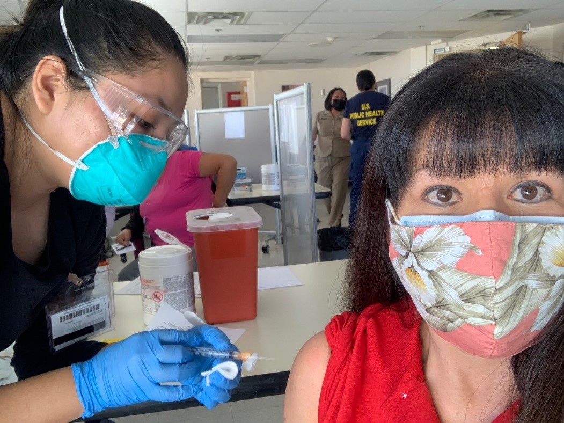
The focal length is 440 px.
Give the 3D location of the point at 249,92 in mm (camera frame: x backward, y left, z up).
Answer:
(-11164, 831, 3019)

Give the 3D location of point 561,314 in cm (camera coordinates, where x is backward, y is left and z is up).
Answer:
(-78, -50, -18)

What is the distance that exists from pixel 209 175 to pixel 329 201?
127 inches

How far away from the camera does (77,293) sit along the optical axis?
1211 mm

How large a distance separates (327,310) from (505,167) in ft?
2.58

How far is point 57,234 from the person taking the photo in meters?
1.17

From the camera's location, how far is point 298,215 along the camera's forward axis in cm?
308

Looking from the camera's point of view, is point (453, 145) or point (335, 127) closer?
point (453, 145)

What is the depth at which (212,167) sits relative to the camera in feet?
8.86

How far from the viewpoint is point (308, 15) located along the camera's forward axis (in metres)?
5.58

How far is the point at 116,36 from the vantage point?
92 cm

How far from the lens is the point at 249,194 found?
3662 mm

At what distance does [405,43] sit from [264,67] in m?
3.69

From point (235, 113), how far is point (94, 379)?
11.9ft

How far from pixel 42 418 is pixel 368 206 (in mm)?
810

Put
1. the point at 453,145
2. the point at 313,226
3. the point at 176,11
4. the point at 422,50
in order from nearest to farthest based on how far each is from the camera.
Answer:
the point at 453,145
the point at 313,226
the point at 176,11
the point at 422,50

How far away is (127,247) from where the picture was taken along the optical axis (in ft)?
8.04

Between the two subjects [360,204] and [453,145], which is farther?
[360,204]

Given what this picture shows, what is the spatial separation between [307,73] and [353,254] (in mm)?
10669

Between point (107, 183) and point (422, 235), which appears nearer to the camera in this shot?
point (422, 235)

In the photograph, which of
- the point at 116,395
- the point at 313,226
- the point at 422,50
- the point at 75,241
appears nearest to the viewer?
the point at 116,395

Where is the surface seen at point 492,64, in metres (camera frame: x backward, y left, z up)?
(-0.81, -0.39, 0.27)

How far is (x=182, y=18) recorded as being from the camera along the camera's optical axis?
5426 mm
